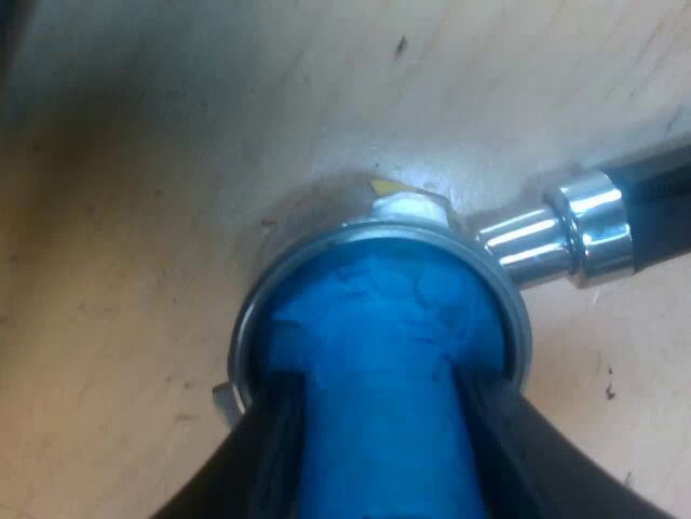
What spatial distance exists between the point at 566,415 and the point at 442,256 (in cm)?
7.8

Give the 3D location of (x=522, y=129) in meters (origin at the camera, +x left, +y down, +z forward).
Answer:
(-0.041, -0.036, 0.160)

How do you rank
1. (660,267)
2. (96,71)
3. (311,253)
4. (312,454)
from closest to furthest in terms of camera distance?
(312,454) < (311,253) < (96,71) < (660,267)

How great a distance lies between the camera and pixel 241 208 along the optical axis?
0.157m

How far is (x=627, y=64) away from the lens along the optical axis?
15.9 centimetres

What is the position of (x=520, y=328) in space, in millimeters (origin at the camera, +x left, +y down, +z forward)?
(-33, 10, 131)

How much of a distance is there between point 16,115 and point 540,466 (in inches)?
5.25

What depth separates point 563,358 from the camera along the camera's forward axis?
0.563 feet

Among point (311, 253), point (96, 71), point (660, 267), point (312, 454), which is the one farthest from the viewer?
point (660, 267)

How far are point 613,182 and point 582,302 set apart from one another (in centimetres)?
3.4

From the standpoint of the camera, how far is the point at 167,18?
148 millimetres

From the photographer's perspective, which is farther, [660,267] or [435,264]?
[660,267]

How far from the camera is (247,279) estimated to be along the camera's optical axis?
160 millimetres

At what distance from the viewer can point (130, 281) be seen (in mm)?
158

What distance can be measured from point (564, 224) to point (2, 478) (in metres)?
0.149

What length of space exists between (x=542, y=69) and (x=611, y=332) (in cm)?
6.9

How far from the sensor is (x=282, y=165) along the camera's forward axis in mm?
156

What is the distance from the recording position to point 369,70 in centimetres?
15.4

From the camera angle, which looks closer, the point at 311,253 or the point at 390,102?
the point at 311,253

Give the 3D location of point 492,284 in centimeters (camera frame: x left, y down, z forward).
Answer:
(-2.6, 0.2, 12.5)

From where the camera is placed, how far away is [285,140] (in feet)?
0.510

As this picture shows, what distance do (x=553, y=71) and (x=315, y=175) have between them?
62 millimetres
